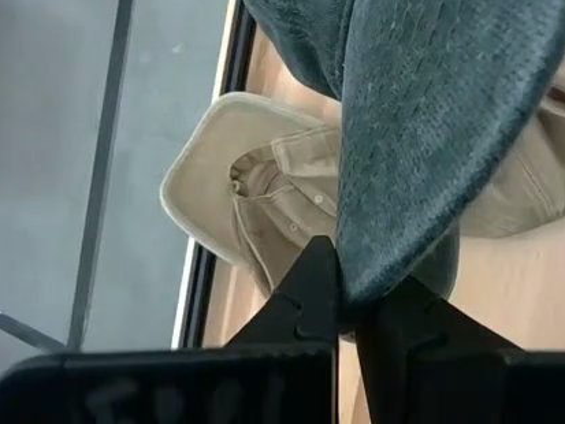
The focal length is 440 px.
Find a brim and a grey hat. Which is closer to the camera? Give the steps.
Brim: pixel (246, 121), depth ≈ 45.4 cm
Grey hat: pixel (417, 21), depth ≈ 7.8 cm
Depths: 7.8 < 45.4
Answer: grey hat
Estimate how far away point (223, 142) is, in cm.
46.1
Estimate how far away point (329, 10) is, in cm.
12.9
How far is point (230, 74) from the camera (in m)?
0.48
